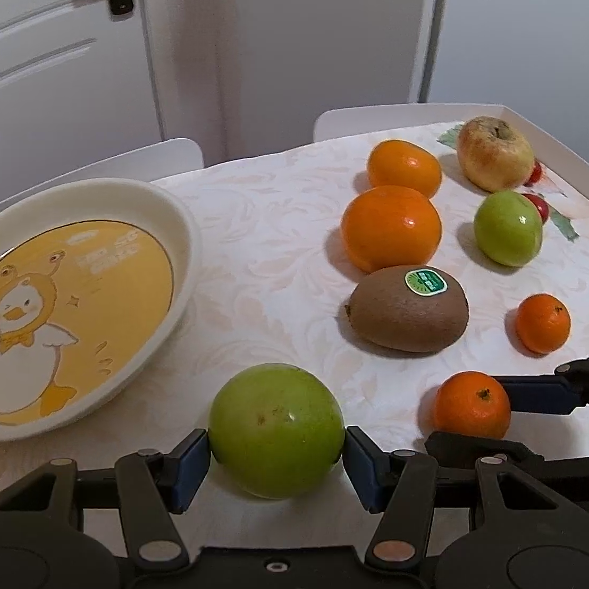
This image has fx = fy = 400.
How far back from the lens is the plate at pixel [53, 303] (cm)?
22.2 cm
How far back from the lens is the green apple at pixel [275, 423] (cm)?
13.0 cm
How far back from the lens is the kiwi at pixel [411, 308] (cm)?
18.5 cm
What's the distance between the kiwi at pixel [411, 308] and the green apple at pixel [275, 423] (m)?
0.096 m
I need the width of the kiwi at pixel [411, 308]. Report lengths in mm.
45 mm
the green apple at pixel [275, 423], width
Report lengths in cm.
4.9 cm
